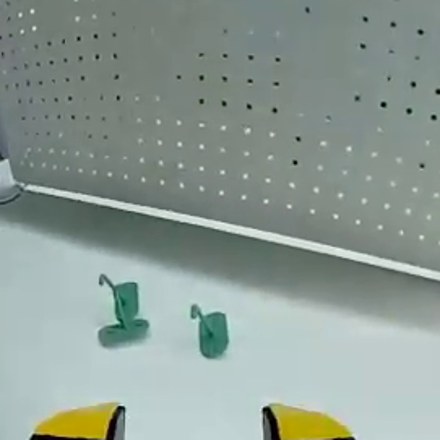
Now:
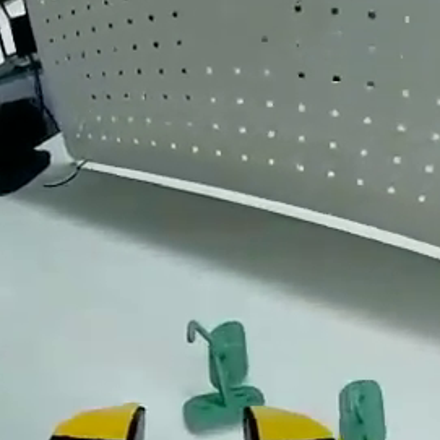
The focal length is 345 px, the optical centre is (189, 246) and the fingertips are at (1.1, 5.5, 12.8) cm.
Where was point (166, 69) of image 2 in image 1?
[102, 113]
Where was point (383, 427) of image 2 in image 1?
[227, 337]
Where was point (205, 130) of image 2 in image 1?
[132, 162]
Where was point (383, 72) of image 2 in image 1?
[282, 123]
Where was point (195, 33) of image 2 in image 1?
[129, 86]
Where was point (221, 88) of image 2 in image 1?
[143, 131]
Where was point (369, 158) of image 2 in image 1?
[272, 184]
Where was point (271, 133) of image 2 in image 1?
[191, 166]
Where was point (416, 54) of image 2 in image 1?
[308, 110]
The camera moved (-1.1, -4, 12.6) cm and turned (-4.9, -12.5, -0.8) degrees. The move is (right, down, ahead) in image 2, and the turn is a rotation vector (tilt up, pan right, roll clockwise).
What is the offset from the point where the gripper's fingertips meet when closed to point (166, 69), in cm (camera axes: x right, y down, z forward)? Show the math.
Match in image 1: (102, 113)
Lens distortion: too large to triangulate
Depth by eye ≈ 27.6 cm
Right of the camera ≈ -2.1 cm
Down from the camera ≈ -15.8 cm
From the fingertips = (right, down, depth) - fingertips = (-2.1, -15.8, 27.6) - (1.1, 5.5, 12.8) = (-3.2, -21.3, 14.8) cm
Between the fingers? no
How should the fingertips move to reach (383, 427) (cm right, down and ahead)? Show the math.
Match in image 1: (227, 337)
Lens distortion: too large to triangulate
Depth by eye ≈ 14.0 cm
Right of the camera ≈ 10.1 cm
Down from the camera ≈ 9.4 cm
From the fingertips = (right, down, depth) - fingertips = (10.1, 9.4, 14.0) - (1.1, 5.5, 12.8) = (9.0, 3.9, 1.2) cm
Between the fingers? no
